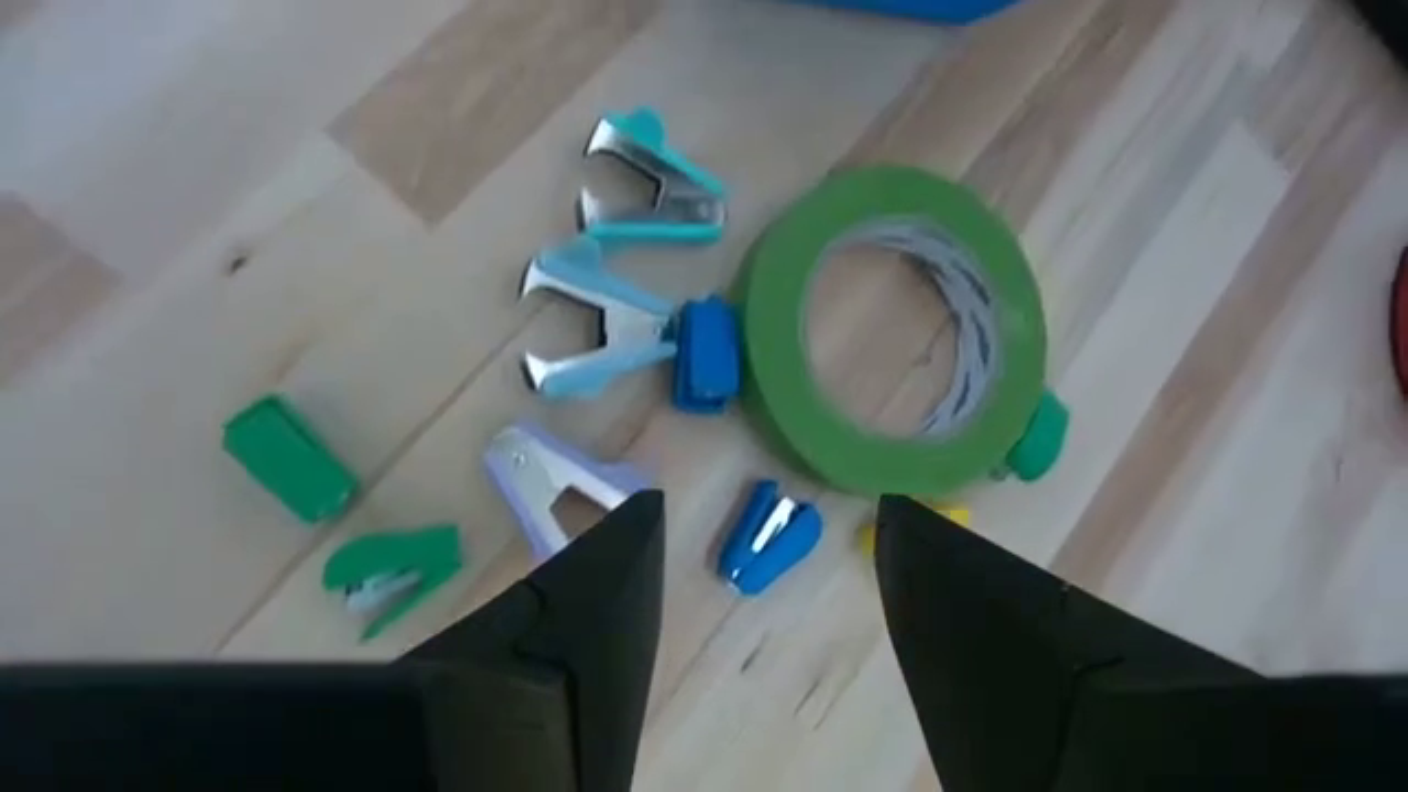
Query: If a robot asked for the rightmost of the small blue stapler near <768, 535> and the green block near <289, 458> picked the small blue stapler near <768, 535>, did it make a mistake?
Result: No.
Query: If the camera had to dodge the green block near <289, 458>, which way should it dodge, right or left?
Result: Right.
